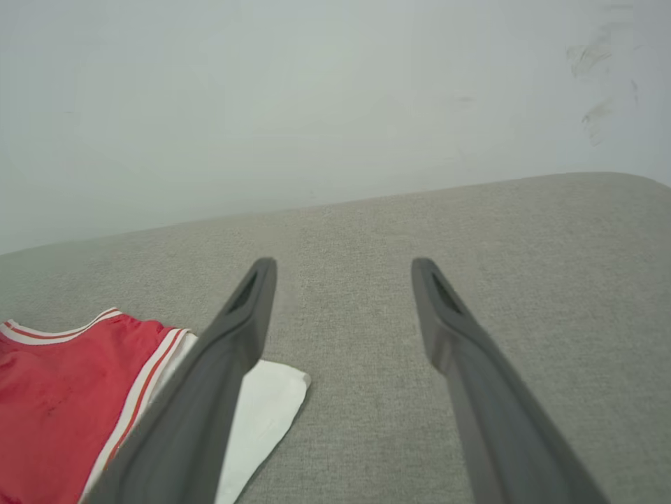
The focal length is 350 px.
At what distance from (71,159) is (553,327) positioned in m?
0.788

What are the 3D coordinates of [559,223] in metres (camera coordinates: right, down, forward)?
(0.224, -0.029, 0.333)

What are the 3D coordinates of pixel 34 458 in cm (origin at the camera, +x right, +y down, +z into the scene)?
(-18.9, 12.9, 20.6)

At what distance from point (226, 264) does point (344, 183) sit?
0.312 meters

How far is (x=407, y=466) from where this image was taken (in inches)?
7.39

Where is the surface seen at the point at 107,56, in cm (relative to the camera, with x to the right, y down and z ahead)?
(-35.6, -30.6, 52.1)

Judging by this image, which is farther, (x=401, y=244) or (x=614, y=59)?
(x=614, y=59)

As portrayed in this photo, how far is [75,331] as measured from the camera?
32.3cm

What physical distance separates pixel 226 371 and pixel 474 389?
0.168 ft

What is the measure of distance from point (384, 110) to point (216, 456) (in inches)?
21.79

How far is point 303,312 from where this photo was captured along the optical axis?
0.289 m

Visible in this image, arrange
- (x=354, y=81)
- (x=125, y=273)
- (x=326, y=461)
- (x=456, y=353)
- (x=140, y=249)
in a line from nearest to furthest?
(x=456, y=353) → (x=326, y=461) → (x=125, y=273) → (x=140, y=249) → (x=354, y=81)

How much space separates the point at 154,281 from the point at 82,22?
0.440 m

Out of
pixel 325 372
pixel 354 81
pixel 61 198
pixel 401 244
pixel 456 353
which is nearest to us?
pixel 456 353

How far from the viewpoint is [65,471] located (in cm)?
19.9

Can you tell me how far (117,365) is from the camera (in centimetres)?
26.4

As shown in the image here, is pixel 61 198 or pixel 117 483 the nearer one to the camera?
pixel 117 483

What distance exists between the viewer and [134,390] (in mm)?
243

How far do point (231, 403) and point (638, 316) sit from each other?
0.287 metres

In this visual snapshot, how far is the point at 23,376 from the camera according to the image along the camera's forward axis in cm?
26.7

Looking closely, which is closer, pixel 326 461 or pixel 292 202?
pixel 326 461

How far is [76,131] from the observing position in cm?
59.4

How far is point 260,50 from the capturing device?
1.652 feet
